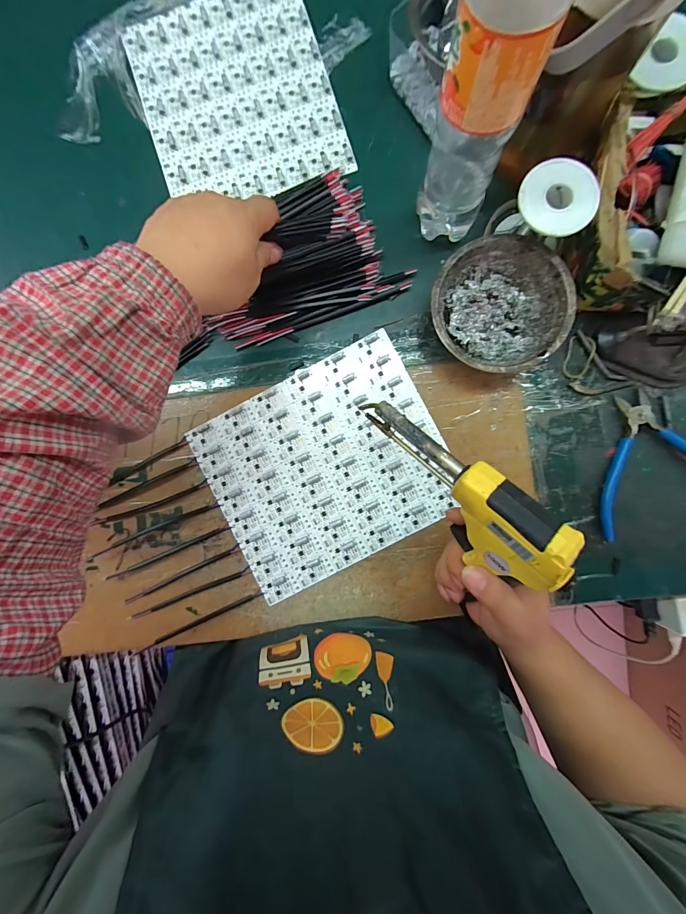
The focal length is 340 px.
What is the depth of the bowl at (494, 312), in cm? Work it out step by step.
Edge pixels: (430, 305), (576, 305)
Actual size across the line of sight ~ 14.4 cm
Size in the image = 576 - 430 = 146 px
Depth = focal length * actual size / size in the image = 340 * 14.4 / 146 = 33.5 cm
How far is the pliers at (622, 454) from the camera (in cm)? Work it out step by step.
Edge pixels: (629, 402), (607, 542)
Actual size across the line of sight ~ 13.9 cm
Size in the image = sqrt((629 - 607)**2 + (542 - 402)**2) = 142 px
Depth = focal length * actual size / size in the image = 340 * 13.9 / 142 = 33.3 cm
